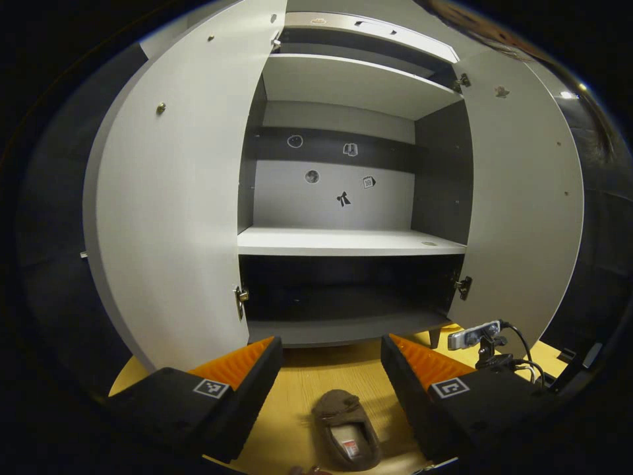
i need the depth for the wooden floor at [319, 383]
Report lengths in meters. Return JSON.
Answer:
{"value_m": 0.346}
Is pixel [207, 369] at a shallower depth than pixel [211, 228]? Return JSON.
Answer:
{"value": true}
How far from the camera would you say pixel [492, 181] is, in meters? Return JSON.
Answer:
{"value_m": 0.298}
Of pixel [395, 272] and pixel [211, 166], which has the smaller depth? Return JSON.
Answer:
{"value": "pixel [211, 166]"}
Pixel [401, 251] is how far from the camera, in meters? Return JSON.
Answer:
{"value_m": 0.361}
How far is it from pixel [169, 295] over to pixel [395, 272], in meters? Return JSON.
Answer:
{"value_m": 0.666}
